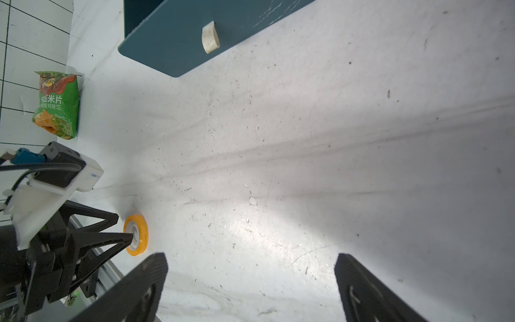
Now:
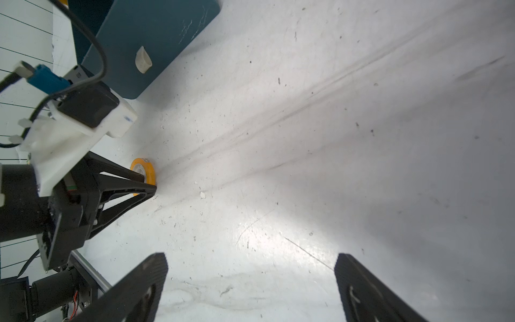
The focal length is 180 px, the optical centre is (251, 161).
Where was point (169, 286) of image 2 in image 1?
[191, 288]
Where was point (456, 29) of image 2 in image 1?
out of view
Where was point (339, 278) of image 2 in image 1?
on the gripper
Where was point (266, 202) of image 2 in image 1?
[342, 230]
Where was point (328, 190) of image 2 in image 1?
[437, 237]
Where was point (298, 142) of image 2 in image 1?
[402, 172]
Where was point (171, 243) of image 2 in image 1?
[202, 243]
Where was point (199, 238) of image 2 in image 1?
[240, 247]
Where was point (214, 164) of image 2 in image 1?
[276, 170]
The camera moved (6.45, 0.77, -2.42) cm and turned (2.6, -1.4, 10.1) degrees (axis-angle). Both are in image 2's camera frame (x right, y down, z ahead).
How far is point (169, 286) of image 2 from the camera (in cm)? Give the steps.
Match in image 1: (191, 288)
Lens distortion: small, but non-square pixels can throw off triangulation
Depth by eye ≈ 22.5 cm
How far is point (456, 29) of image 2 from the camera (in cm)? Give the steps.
Match in image 1: out of view, so can't triangulate
Depth by eye ≈ 9.2 cm
